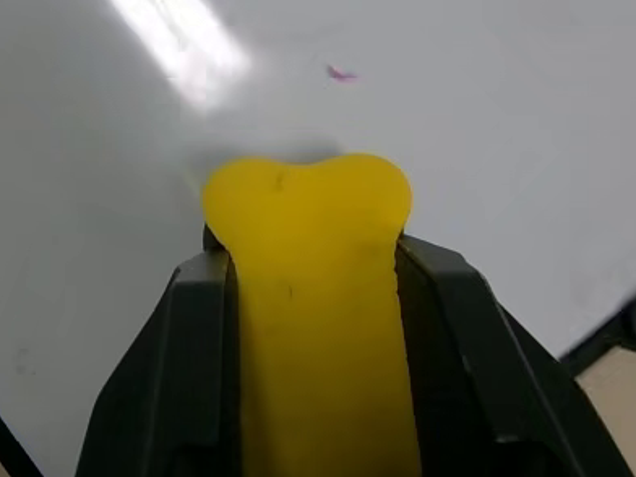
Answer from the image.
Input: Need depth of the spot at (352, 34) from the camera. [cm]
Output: ~11.8 centimeters
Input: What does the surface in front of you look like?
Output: It is a smooth, shiny, whitish-grey surface.
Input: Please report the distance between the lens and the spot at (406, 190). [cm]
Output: ~10.1 centimeters
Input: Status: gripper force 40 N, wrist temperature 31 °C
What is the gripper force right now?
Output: 40 N
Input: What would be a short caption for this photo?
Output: Yellow object between black gripper fingers
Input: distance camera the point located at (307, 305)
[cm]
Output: ~9.0 centimeters
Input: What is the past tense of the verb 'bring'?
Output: Brought
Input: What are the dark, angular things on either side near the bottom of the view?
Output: Your gripper's fingers
